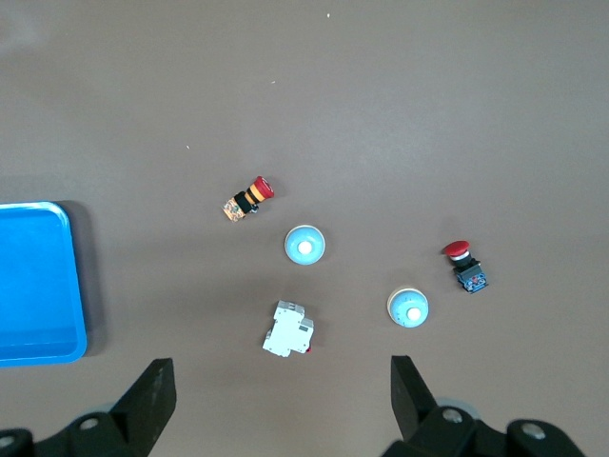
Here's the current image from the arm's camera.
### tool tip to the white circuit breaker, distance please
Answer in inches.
Approximately 16.7 in

